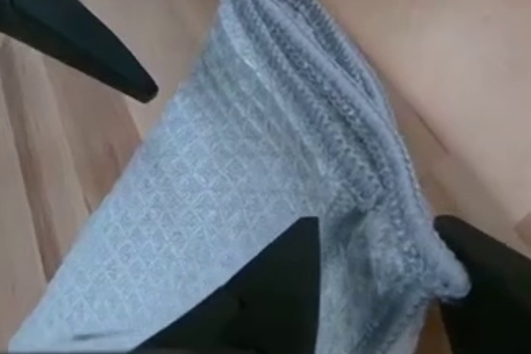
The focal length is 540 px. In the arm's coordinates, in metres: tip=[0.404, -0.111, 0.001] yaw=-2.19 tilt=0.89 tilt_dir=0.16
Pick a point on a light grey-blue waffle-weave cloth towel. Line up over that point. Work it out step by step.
Light grey-blue waffle-weave cloth towel: pixel (274, 149)
Going straight down, the gripper lands at: (383, 239)
Error right in the image ≈ -0.031 m
Error up in the image ≈ 0.023 m
Image right, in the arm's axes = (cos(yaw), sin(yaw)) = (cos(-2.19), sin(-2.19)) = (-0.580, -0.814)
Image up, in the arm's axes = (-sin(yaw), cos(yaw)) = (0.814, -0.580)
Move = error right × image right + error up × image up = -0.031 × (-0.580, -0.814) + 0.023 × (0.814, -0.580) = (0.037, 0.012) m
Target = tip + move = (0.404, -0.111) + (0.037, 0.012) = (0.441, -0.099) m
Length of the move = √(0.037² + 0.012²) = 0.039 m
Already lined up (within 0.02 m)? 0.039 ≥ 0.02, so no
